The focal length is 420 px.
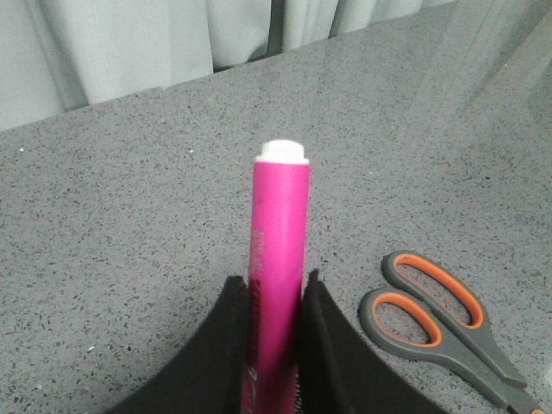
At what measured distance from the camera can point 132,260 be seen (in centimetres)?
27.4

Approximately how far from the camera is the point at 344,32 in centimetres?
59.4

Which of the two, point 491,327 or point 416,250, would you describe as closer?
point 491,327

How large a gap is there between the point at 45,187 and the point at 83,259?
0.232 ft

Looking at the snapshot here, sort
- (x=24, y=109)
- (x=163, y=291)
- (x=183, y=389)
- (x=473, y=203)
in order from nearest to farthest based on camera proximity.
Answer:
(x=183, y=389) < (x=163, y=291) < (x=24, y=109) < (x=473, y=203)

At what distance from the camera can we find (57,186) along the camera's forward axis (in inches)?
12.03

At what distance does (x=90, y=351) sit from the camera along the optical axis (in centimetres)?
23.1

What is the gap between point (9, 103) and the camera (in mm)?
328

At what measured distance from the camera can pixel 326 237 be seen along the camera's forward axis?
314mm

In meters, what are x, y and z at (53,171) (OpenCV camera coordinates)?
(-0.163, -0.014, 0.314)

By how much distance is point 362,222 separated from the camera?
330 mm

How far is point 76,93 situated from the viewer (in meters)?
0.376

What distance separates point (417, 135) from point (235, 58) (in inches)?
8.87

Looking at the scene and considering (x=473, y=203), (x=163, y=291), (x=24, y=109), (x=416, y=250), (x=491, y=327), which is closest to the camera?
(x=163, y=291)

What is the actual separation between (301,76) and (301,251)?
386mm

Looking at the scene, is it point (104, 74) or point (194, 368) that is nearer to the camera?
point (194, 368)

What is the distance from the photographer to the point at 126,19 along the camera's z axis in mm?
342

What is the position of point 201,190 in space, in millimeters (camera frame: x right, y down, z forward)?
(-58, 0, 326)

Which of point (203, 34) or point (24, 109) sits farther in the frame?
point (203, 34)

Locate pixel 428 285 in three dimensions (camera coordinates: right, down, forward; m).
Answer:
(0.106, 0.067, 0.298)

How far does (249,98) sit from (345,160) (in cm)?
11.7

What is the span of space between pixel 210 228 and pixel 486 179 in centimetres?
25.7

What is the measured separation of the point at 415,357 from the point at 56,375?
198mm
